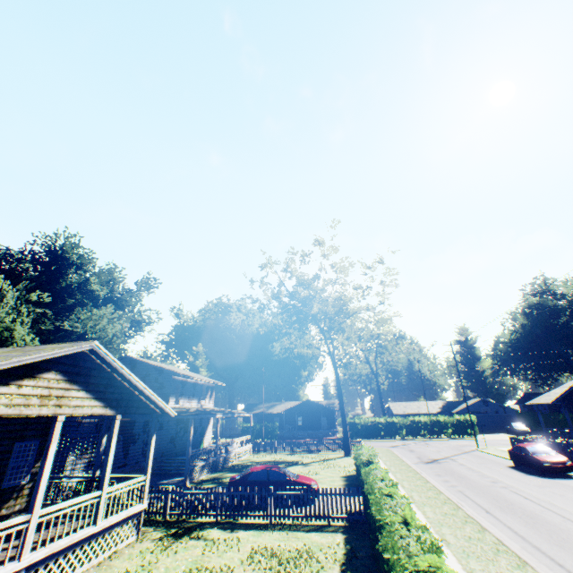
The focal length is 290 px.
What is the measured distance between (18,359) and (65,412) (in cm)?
270

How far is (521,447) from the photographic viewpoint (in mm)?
21531

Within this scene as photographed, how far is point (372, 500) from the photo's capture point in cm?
955

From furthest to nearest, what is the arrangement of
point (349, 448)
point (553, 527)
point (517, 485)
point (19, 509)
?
1. point (349, 448)
2. point (517, 485)
3. point (19, 509)
4. point (553, 527)

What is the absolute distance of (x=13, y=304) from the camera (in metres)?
32.9

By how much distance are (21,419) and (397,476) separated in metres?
21.6

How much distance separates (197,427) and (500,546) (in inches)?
1129

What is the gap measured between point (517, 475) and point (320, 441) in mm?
19211

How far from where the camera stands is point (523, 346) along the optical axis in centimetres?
6384

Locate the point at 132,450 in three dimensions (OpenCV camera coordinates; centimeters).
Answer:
(-1165, 1246, 2173)

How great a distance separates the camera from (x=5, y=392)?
24.2ft

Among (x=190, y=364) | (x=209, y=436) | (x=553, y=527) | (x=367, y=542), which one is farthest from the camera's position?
(x=190, y=364)

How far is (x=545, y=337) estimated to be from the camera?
62.6 metres

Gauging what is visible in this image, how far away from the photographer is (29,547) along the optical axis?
24.8ft

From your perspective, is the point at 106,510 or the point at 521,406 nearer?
the point at 106,510

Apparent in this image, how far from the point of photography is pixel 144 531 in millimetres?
12000

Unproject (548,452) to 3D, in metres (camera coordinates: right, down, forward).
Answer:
(18.44, 11.69, 20.17)

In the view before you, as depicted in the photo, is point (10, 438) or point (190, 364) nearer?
point (10, 438)

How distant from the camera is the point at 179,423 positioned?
2823 centimetres

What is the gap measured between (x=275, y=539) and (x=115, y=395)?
8146 millimetres

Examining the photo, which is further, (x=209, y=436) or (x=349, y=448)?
(x=209, y=436)

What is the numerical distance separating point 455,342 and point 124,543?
82553mm

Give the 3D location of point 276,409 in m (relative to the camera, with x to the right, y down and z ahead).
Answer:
(-2.25, 26.86, 62.50)
